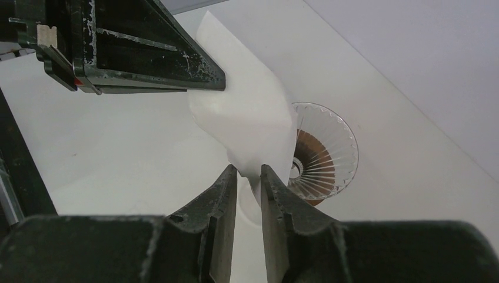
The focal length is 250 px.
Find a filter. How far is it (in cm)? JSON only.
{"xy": [326, 150], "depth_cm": 29.4}
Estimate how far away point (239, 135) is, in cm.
17.8
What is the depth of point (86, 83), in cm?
14.0
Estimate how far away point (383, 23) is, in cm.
56.0
